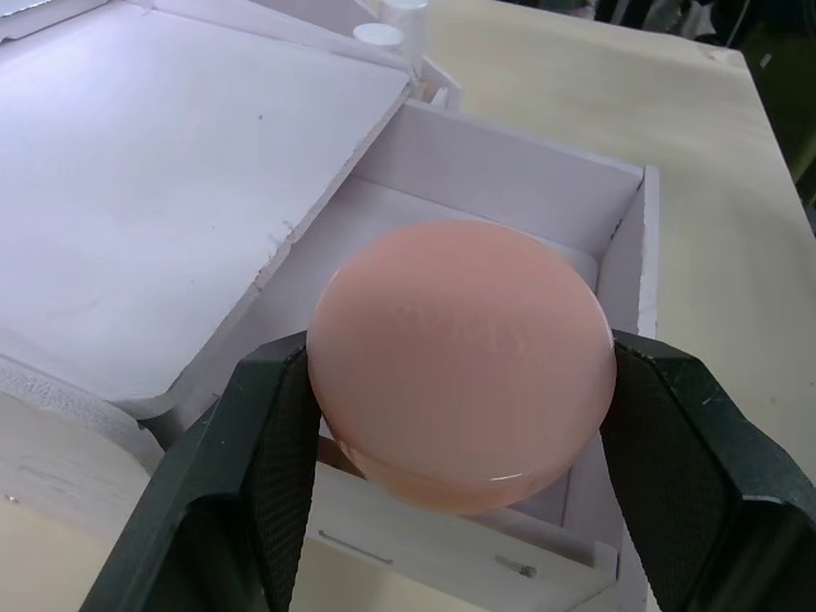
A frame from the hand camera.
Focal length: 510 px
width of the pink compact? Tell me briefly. I'd put it at 0.05 meters.
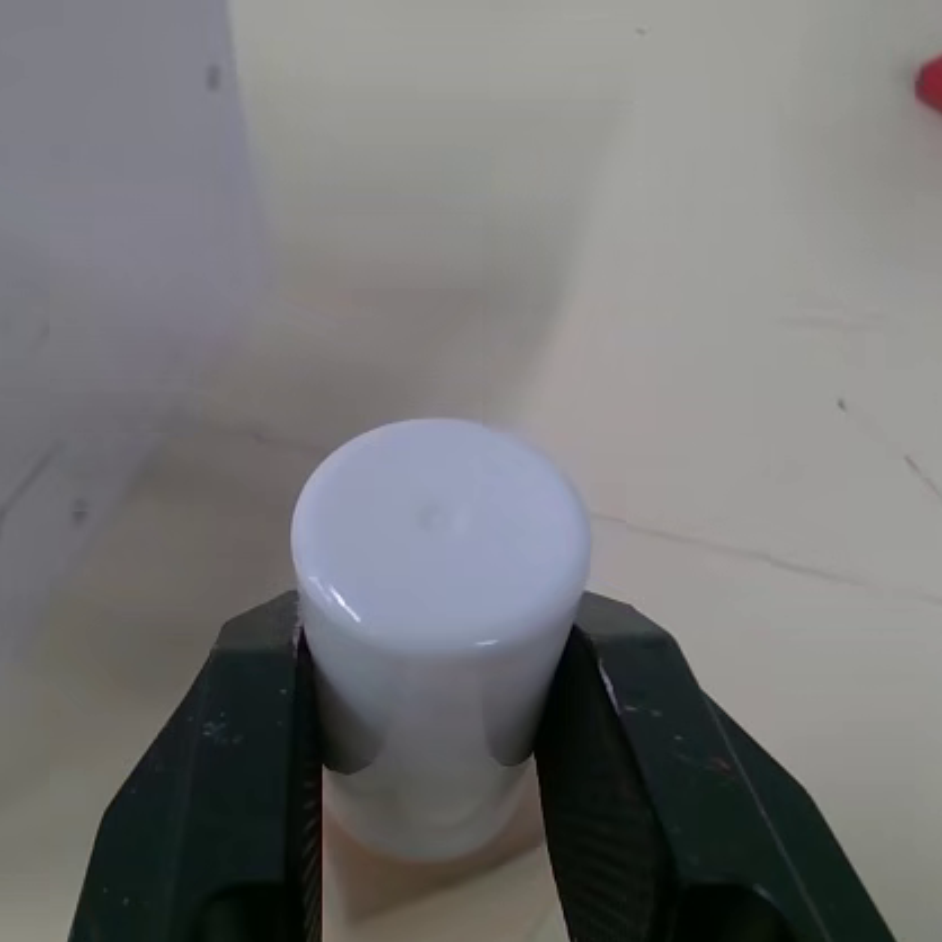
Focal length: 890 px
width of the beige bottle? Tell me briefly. I'd put it at 0.02 meters.
